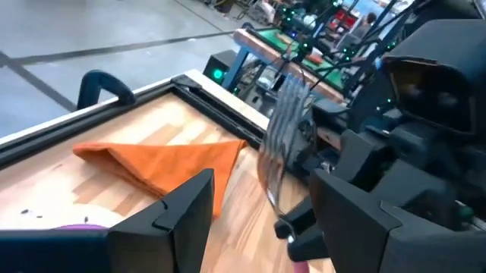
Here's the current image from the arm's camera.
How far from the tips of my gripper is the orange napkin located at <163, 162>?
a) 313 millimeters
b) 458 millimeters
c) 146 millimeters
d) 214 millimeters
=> a) 313 millimeters
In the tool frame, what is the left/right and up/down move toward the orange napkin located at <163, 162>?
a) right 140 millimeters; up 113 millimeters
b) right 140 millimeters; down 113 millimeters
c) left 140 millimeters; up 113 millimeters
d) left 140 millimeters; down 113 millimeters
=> d) left 140 millimeters; down 113 millimeters
